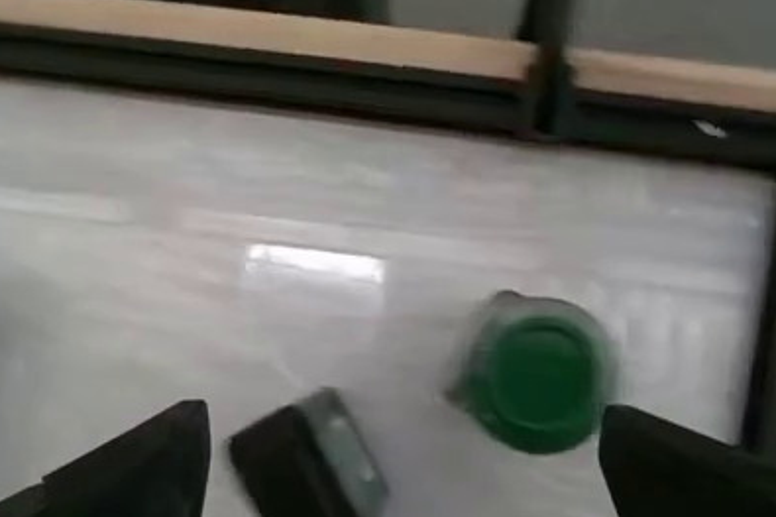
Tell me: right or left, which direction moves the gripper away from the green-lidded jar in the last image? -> left
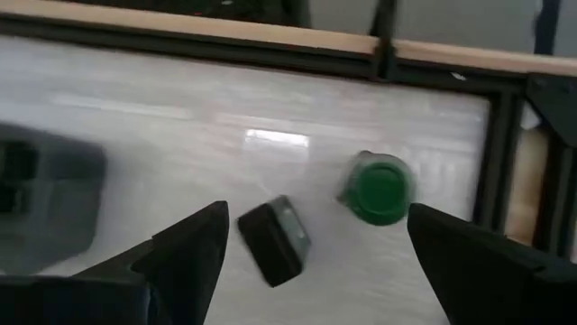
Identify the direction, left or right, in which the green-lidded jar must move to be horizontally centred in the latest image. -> left
